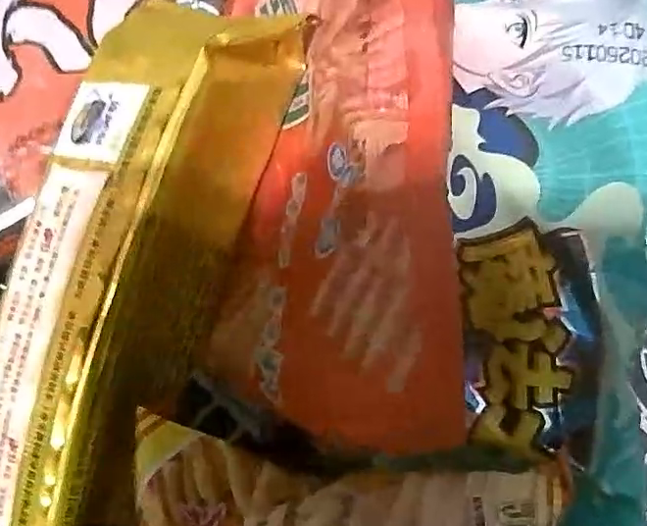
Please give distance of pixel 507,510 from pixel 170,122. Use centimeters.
~8.9 centimeters
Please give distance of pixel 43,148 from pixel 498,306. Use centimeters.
~11.3 centimeters
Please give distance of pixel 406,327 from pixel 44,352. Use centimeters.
~6.4 centimeters
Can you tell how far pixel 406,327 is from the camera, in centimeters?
~8.7 centimeters
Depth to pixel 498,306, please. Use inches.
~4.8 inches
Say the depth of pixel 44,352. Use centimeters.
~10.1 centimeters
